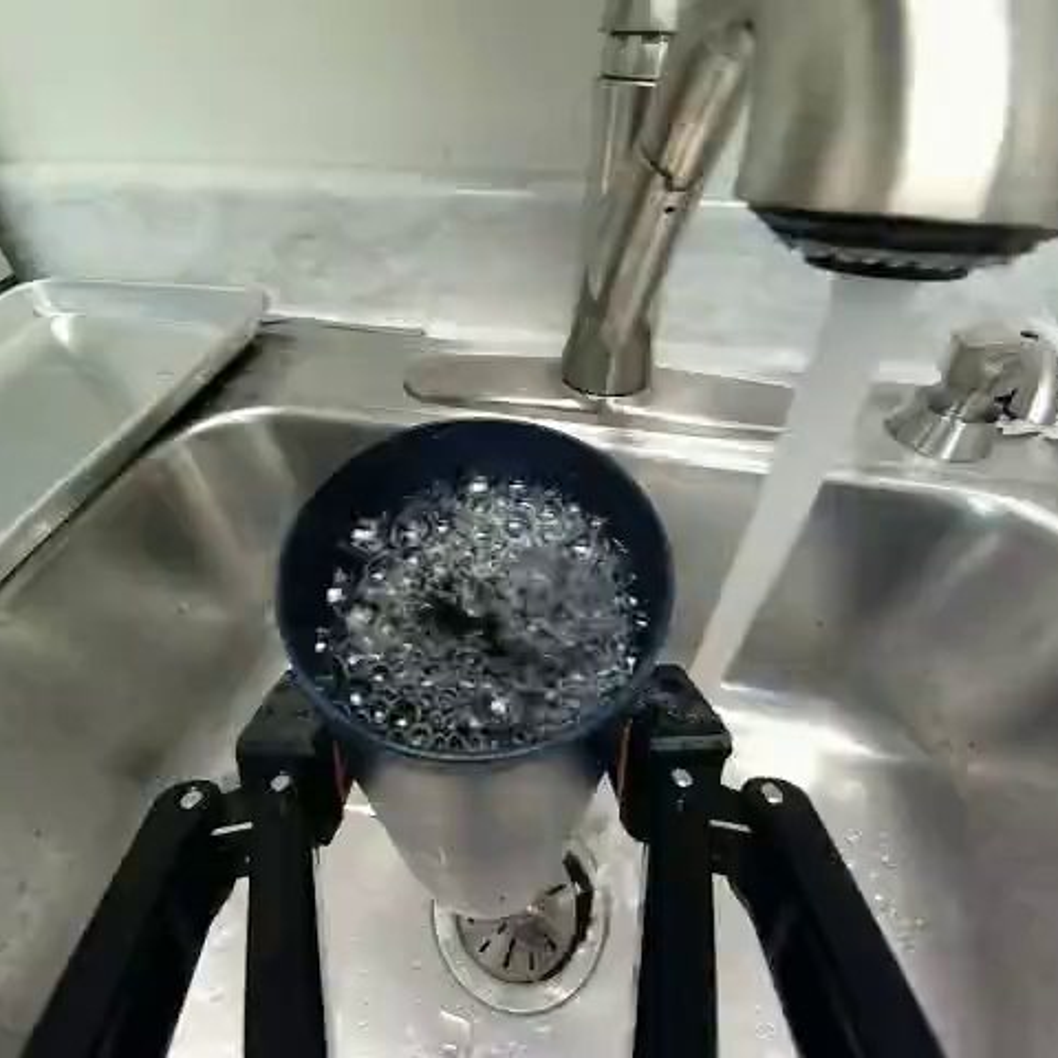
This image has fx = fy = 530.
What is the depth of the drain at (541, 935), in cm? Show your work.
Physical size ≈ 10.2 cm
Opposite edges: (455, 973), (604, 908)
Size in the image = √((604 − 455)² + (973 − 908)²) = 163 px
Depth = focal length × physical size / size in the image = 530 × 10.2 / 163 = 33.2 cm
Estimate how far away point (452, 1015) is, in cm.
30.4
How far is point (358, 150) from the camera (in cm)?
36.4
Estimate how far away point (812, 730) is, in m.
0.386
